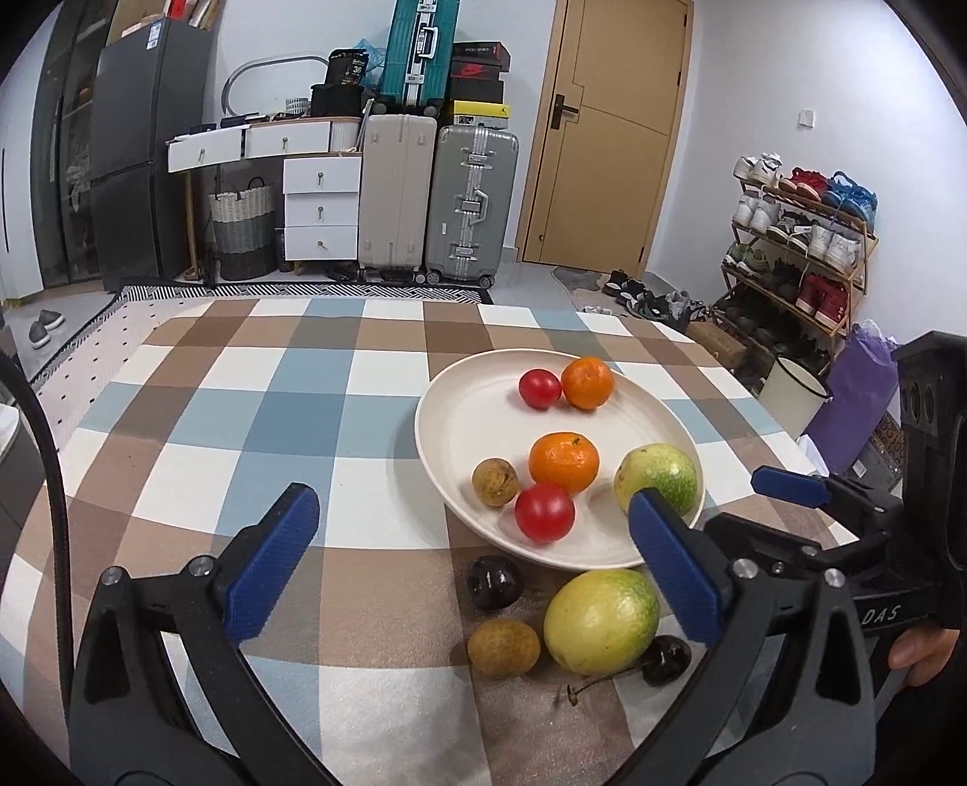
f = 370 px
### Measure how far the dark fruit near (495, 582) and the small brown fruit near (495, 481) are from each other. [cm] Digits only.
6.7

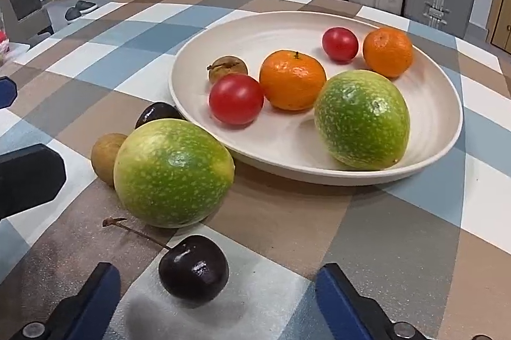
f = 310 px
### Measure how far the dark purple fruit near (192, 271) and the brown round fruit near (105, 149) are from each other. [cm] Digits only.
9.1

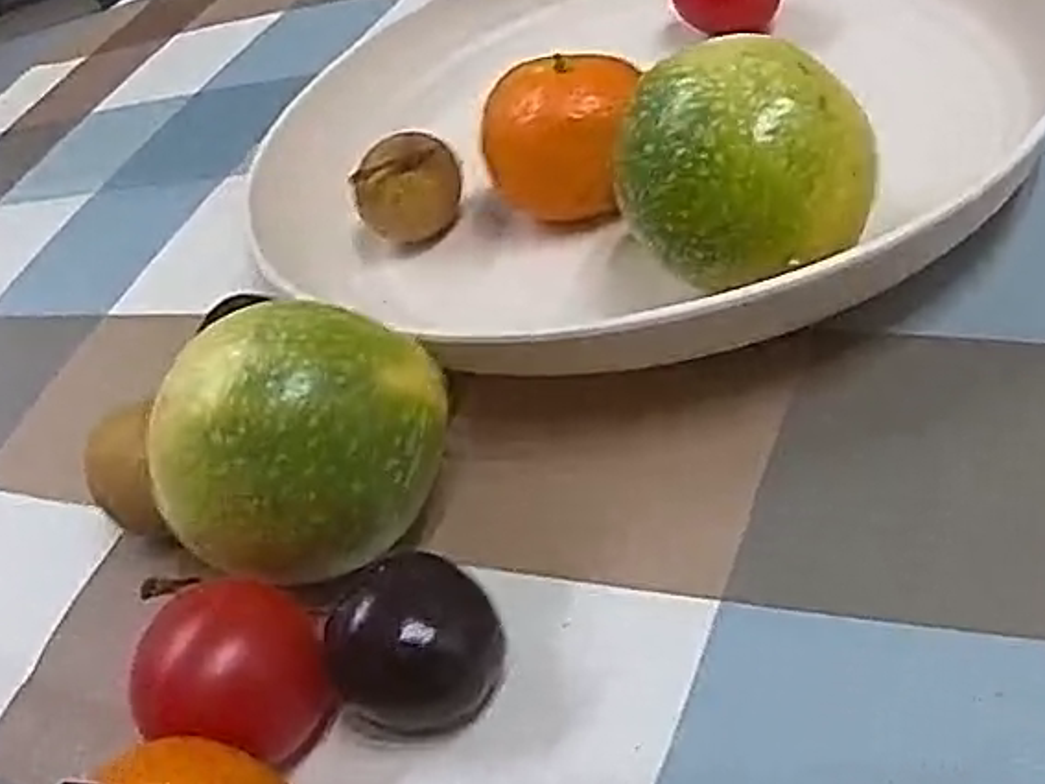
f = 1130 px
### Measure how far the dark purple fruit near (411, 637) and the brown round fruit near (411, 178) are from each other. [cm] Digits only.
14.1

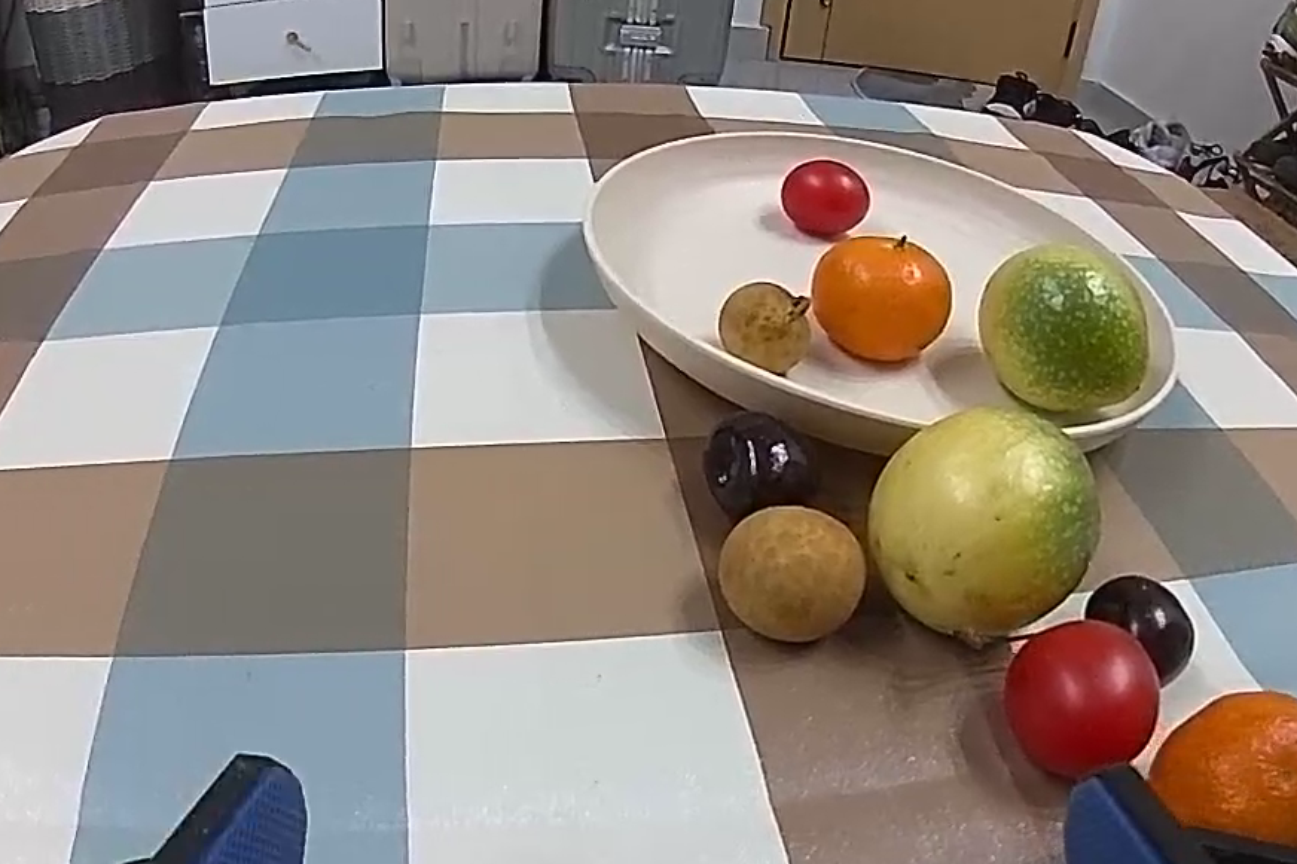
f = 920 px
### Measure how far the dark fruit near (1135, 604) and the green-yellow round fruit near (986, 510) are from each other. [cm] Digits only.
5.6

